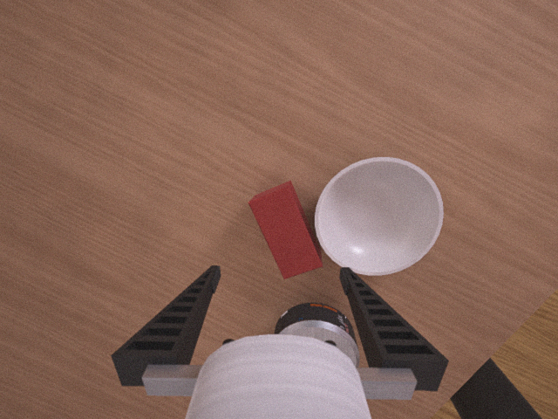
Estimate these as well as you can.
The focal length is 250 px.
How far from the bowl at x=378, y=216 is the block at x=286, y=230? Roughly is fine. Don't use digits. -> three inches
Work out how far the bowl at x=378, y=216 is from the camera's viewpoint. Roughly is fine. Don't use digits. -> nine inches
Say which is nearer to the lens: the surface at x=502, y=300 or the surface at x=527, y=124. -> the surface at x=527, y=124
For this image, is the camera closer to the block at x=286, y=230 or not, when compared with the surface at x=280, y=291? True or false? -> true
